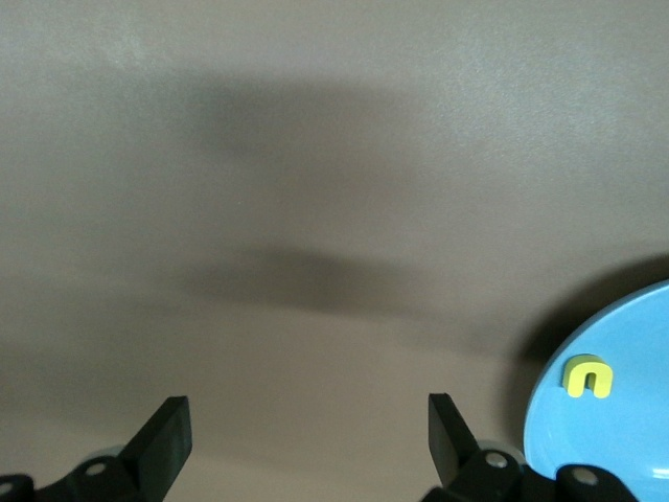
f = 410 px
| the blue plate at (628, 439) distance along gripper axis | 7.5 centimetres |
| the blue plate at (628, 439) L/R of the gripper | right |
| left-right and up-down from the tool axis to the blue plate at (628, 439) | right by 19.2 centimetres; down by 6.5 centimetres |
